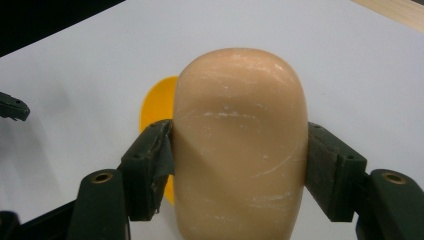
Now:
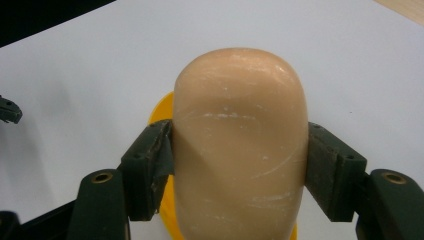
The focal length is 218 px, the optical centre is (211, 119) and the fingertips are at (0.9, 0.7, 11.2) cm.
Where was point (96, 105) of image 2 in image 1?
[95, 103]
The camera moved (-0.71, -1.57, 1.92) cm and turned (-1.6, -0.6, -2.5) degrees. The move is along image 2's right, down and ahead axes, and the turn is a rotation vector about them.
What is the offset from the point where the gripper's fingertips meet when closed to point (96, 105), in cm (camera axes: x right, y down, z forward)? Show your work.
Match in image 1: (95, 103)
Lens distortion: small
Without the rotation = (95, 103) rotated by (1.6, 0.6, 2.5) degrees = (99, 92)
Parallax in y = 92 - 105 = -13 px
Pixels from centre = 92 - 119 = -27 px
Depth = (focal length * move down - pixels from centre * move ahead) / parallax = (218 * (-1.57) - (-27) * 1.92) / (-13) = (-342.26 - (-51.84)) / (-13) = -290.42 / (-13) = 22.3 cm
Right of the camera: about -11.9 cm
Down from the camera: about -1.5 cm
From the fingertips = (right, down, depth) - fingertips = (-11.9, -1.5, 22.3) - (0.9, 0.7, 11.2) = (-12.8, -2.2, 11.1) cm
Would the fingertips close on that exact spot? no
